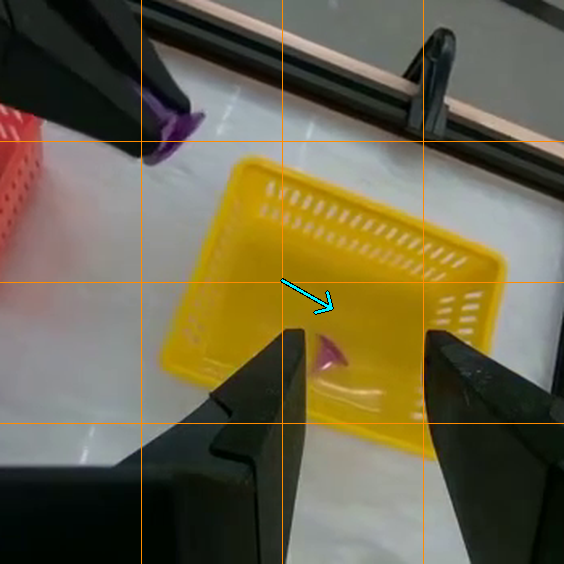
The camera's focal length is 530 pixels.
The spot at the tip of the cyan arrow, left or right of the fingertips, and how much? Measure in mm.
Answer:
Left: 10 millimeters.
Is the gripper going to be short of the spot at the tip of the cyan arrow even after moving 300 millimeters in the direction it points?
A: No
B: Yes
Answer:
A
